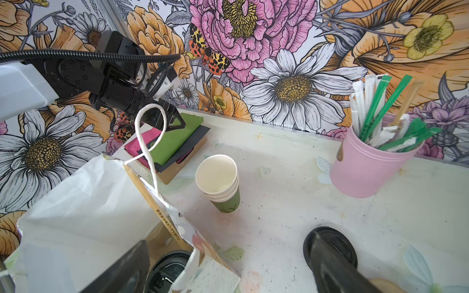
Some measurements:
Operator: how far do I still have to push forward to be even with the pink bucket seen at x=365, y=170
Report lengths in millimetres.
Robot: Approx. 212 mm
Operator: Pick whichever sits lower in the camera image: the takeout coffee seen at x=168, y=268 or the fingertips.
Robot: The takeout coffee seen at x=168, y=268
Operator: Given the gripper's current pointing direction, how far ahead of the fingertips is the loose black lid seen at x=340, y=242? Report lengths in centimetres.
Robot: Approx. 14.7 cm
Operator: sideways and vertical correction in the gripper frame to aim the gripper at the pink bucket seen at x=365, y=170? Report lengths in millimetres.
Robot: 271 mm right; 83 mm down
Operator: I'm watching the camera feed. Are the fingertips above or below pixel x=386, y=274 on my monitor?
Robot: Above
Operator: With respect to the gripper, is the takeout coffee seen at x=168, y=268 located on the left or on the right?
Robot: Left
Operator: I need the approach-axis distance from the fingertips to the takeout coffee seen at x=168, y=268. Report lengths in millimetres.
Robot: Approx. 77 mm
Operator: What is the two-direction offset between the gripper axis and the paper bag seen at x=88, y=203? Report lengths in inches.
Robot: 8.3 in left; 3.4 in down
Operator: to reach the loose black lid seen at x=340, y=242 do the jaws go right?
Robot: Yes
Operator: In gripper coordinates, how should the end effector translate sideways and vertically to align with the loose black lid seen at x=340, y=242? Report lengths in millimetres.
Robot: 216 mm right; 194 mm down
